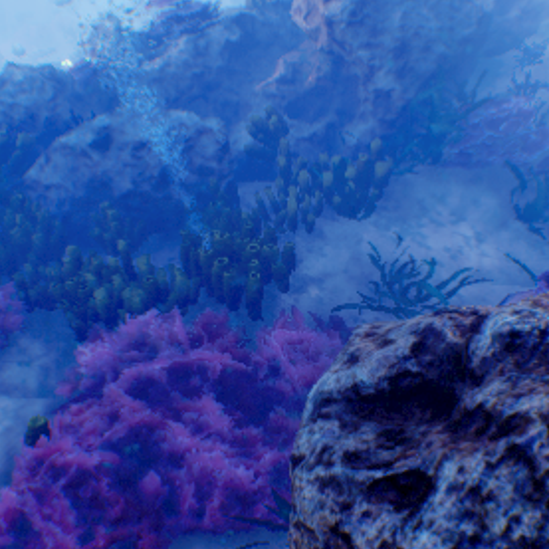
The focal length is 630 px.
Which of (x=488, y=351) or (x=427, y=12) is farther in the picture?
(x=427, y=12)

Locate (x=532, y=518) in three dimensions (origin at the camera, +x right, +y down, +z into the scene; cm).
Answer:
(75, 71, 178)

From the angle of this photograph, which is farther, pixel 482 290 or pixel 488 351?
pixel 482 290

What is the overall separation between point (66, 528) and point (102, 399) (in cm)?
139

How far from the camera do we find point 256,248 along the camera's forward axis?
7.38 m

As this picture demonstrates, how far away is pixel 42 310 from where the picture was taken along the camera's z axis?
7.73 meters

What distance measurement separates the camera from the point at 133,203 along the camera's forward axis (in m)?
8.79

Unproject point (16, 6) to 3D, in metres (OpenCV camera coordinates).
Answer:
(-16.55, -17.10, 42.23)

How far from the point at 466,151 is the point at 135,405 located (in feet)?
20.5

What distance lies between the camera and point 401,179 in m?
9.46

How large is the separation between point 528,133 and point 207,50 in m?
5.38

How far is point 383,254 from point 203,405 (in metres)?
3.59

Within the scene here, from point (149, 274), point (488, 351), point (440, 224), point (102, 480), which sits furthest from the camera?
point (440, 224)

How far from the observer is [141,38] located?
36.2 ft

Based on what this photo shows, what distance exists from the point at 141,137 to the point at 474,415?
7.30 metres

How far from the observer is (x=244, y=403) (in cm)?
612

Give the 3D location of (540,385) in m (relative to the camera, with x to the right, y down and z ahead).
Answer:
(0.95, 0.40, 2.23)

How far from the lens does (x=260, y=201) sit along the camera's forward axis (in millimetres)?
8859

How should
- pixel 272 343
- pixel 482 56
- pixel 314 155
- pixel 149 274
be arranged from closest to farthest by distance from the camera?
pixel 272 343
pixel 149 274
pixel 314 155
pixel 482 56

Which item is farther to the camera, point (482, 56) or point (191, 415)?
point (482, 56)

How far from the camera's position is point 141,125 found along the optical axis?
347 inches

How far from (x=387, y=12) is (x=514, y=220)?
3.48 meters

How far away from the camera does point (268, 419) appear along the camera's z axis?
581 cm
